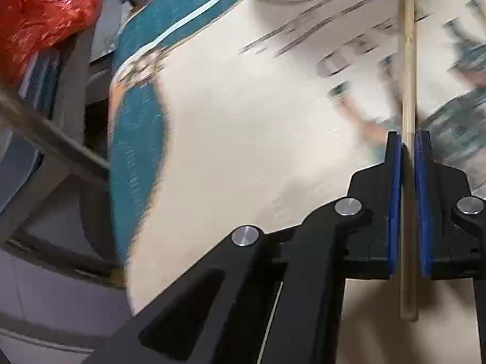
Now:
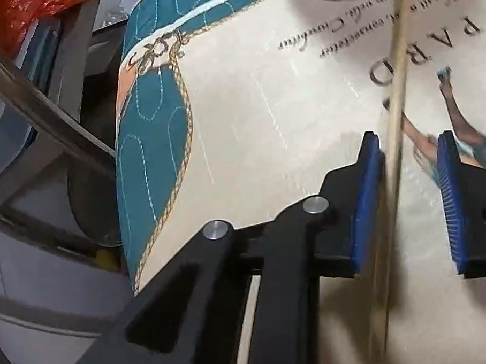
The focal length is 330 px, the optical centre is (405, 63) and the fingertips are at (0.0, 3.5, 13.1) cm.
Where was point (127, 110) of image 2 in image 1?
[117, 122]
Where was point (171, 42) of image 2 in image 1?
[152, 57]
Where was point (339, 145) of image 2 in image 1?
[294, 136]
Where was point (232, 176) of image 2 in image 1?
[205, 173]
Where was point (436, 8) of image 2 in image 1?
[384, 0]
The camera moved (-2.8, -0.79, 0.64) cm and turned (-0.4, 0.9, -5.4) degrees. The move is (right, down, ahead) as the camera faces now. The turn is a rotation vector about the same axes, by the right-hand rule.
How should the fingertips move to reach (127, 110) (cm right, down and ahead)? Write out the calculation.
Same point in image 1: (117, 122)
Lens distortion: too large to triangulate
Depth ≈ 13.7 cm
Right of the camera ≈ -15.9 cm
Down from the camera ≈ 2.7 cm
From the fingertips = (right, down, depth) - fingertips = (-15.9, 2.7, 13.7) - (0.0, 3.5, 13.1) = (-15.9, -0.8, 0.6) cm
Between the fingers? no
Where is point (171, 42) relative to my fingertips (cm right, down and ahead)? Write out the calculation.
Same point in image 1: (152, 57)
Lens distortion: too large to triangulate
Depth ≈ 16.4 cm
Right of the camera ≈ -14.3 cm
Down from the camera ≈ -1.3 cm
From the fingertips = (right, down, depth) - fingertips = (-14.3, -1.3, 16.4) - (0.0, 3.5, 13.1) = (-14.3, -4.8, 3.3) cm
Between the fingers? no
